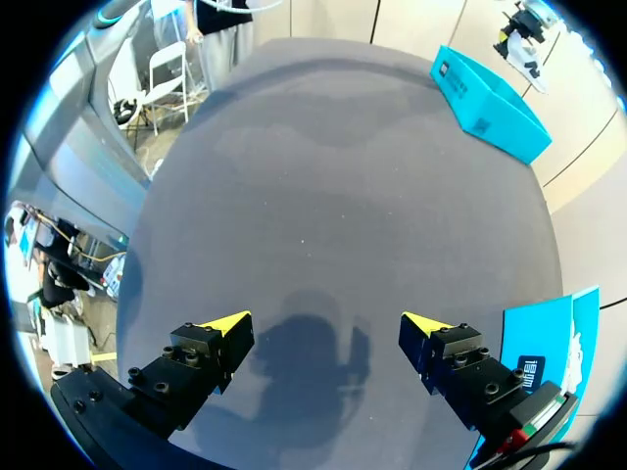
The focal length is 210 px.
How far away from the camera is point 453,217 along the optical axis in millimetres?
281

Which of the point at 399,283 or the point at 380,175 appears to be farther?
the point at 380,175

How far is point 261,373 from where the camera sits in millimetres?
197

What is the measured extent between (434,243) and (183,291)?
13.85 inches

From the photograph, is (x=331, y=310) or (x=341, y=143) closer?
(x=331, y=310)

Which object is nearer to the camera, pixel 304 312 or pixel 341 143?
pixel 304 312

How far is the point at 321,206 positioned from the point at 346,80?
0.377 metres

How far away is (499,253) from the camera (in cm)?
26.8

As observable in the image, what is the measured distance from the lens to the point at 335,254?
0.824 ft

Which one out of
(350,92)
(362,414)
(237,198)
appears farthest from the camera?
(350,92)

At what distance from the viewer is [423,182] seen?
0.299 metres

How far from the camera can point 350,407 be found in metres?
0.188

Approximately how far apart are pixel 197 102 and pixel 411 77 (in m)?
2.093

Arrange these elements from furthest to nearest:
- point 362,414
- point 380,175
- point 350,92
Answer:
1. point 350,92
2. point 380,175
3. point 362,414

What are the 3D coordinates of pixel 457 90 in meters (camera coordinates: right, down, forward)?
(0.348, -0.403, 0.357)

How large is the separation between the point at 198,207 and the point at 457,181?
0.432 meters

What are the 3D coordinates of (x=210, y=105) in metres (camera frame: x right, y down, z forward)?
(-0.274, -0.319, 0.347)

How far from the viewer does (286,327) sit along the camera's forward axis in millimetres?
219

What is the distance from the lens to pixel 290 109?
34.1 centimetres

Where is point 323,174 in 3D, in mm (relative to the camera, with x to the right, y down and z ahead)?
(-5, -97, 289)

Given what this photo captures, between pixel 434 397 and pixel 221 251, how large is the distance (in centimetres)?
34.9

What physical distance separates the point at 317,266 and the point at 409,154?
25.0 cm

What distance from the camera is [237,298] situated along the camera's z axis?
8.87 inches
